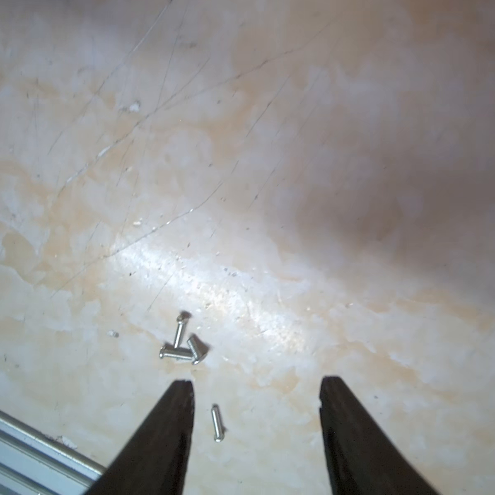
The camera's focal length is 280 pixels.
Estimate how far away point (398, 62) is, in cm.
15.1
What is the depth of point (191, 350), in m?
0.191
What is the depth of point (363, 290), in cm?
17.7
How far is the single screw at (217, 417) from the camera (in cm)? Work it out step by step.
Real span: about 2.7 cm
Edges: (216, 404), (220, 441)
Apparent span = sqrt((220 - 216)^2 + (441 - 404)^2) = 37 px
Distance from the camera = focal length * real span / apparent span = 280 * 2.7 / 37 = 20.4 cm
